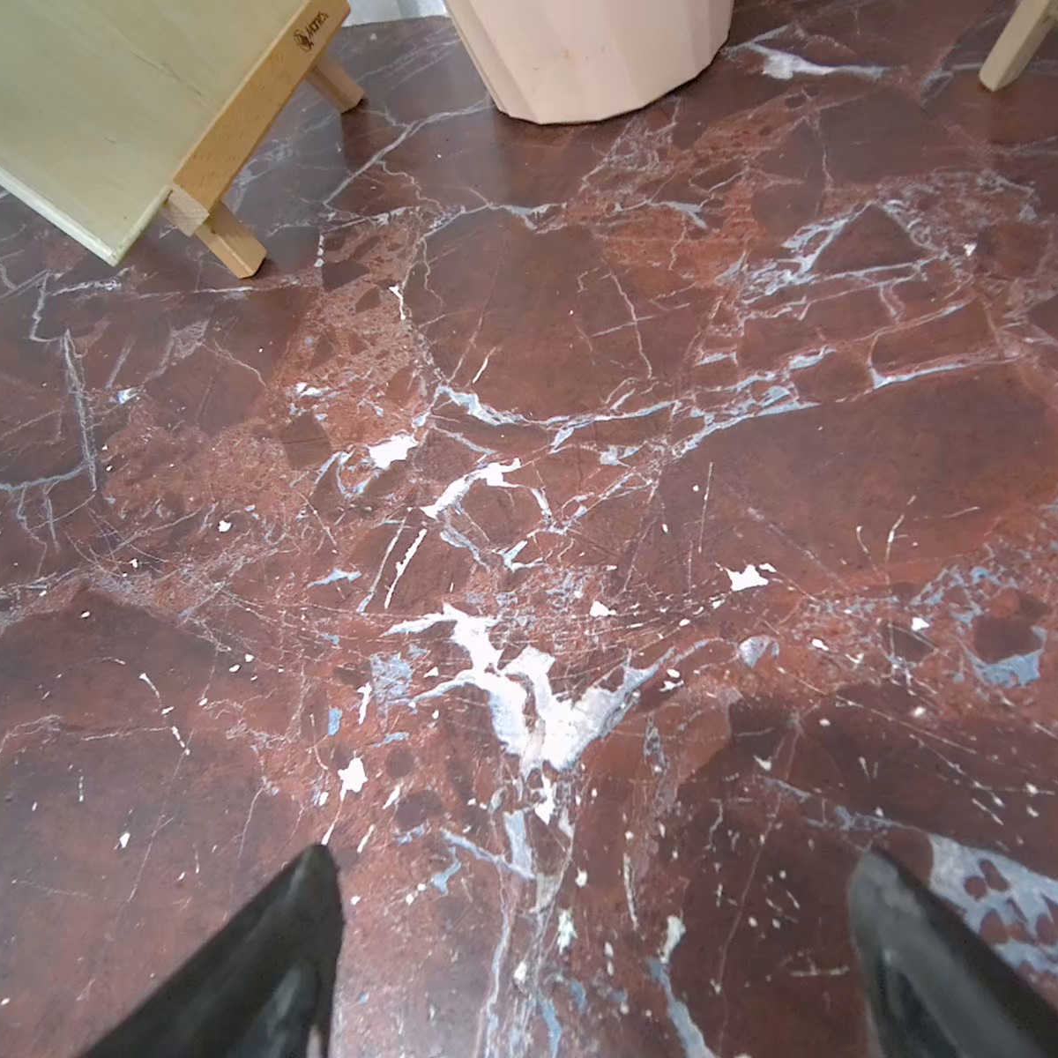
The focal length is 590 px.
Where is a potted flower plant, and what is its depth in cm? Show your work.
Pixel: (586, 55)
Endpoints: (473, 62), (711, 62)
Size in pixels = 711 - 473 = 238 px
Physical size ≈ 13.2 cm
Depth = focal length * physical size / size in pixels = 590 * 13.2 / 238 = 32.7 cm
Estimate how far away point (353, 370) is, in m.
0.29
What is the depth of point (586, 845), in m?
0.17
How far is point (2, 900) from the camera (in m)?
0.20
